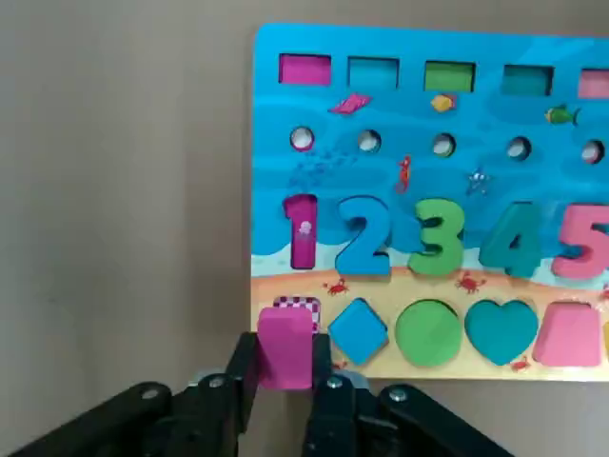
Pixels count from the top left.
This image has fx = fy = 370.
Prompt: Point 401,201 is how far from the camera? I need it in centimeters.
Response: 19.9

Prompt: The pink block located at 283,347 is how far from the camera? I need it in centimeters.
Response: 14.9

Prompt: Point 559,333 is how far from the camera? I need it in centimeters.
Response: 20.8

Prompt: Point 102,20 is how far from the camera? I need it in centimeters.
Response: 18.4

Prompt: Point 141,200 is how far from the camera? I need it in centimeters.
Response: 19.8

